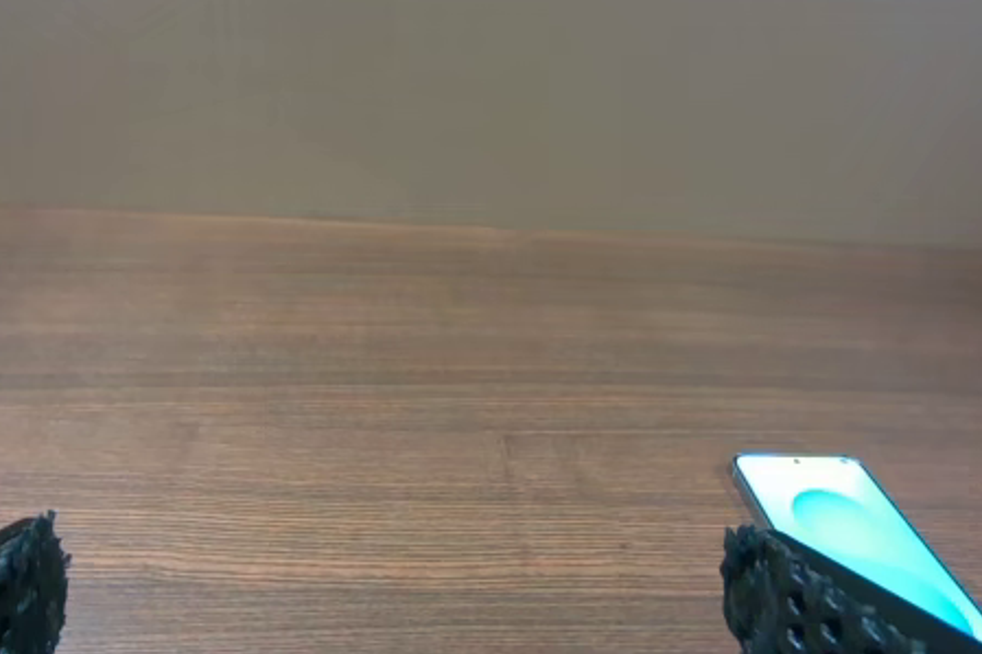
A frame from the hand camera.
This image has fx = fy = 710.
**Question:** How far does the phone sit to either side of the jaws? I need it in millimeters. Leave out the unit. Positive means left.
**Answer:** -202

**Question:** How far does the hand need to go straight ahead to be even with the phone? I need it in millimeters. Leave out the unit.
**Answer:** 205

